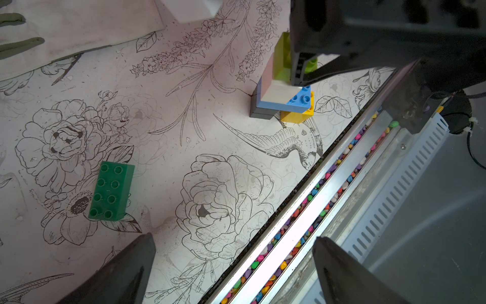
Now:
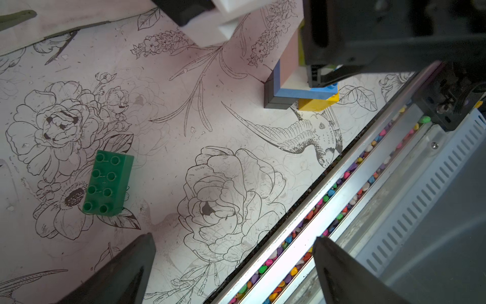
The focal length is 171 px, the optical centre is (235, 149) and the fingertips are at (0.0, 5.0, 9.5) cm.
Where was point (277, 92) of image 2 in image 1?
[258, 103]
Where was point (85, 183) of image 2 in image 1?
[89, 191]
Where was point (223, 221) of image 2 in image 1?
[218, 221]
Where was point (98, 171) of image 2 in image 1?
[103, 180]
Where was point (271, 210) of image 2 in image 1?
[260, 210]
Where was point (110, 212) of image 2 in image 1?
[114, 217]
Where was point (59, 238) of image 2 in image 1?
[66, 244]
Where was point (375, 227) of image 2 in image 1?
[354, 221]
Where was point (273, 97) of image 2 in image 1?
[256, 107]
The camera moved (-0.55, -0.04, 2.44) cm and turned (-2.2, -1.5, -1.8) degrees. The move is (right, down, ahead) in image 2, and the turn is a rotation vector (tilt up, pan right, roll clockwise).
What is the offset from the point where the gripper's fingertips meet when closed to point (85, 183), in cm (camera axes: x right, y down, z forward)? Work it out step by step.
Match in image 1: (89, 191)
Lens distortion: small
Without the rotation = (89, 191) rotated by (2.2, 1.5, 1.8) degrees = (97, 179)
Parallax in x = 97 - 85 = 12 px
Pixels from centre = 97 - 235 = -138 px
Depth = (focal length × move right - pixels from centre × move ahead) / parallax = (171 × (-0.55) - (-138) × 2.44) / 12 = (-94.05 - (-336.72)) / 12 = 242.67 / 12 = 20.2 cm
Right of the camera ≈ -17.8 cm
Down from the camera ≈ 3.7 cm
From the fingertips = (right, down, depth) - fingertips = (-17.8, 3.7, 20.2) - (0.0, 5.0, 9.5) = (-17.8, -1.3, 10.7) cm
Between the fingers? no
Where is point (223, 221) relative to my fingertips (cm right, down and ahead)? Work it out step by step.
Match in image 1: (218, 221)
Lens distortion: small
Without the rotation = (218, 221) rotated by (2.2, 1.5, 1.8) degrees = (221, 213)
Parallax in y = 213 - 221 = -8 px, too small to triangulate
Depth by eye ≈ 20.8 cm
Right of the camera ≈ -1.4 cm
Down from the camera ≈ 8.2 cm
From the fingertips = (right, down, depth) - fingertips = (-1.4, 8.2, 20.8) - (0.0, 5.0, 9.5) = (-1.4, 3.2, 11.3) cm
Between the fingers? no
